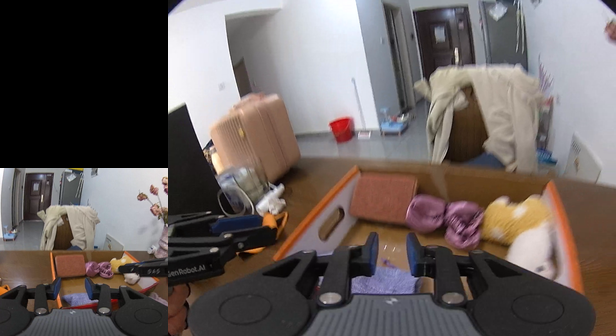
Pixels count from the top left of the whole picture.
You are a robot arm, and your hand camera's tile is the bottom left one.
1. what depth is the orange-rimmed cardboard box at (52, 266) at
11.4 inches
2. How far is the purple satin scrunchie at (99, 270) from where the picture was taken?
15.1 inches
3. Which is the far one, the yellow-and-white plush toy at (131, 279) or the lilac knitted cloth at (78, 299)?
the yellow-and-white plush toy
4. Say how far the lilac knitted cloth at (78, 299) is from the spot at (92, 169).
94.7 inches
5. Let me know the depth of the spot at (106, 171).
54.1 inches
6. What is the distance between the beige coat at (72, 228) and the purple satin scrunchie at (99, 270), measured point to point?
27.7 inches
